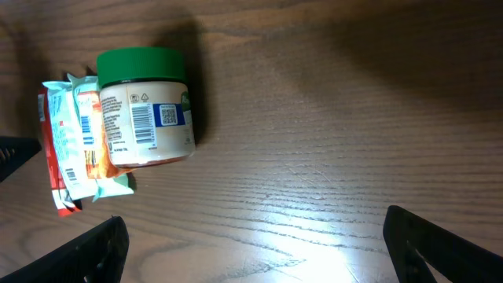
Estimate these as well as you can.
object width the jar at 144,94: 6.3 cm
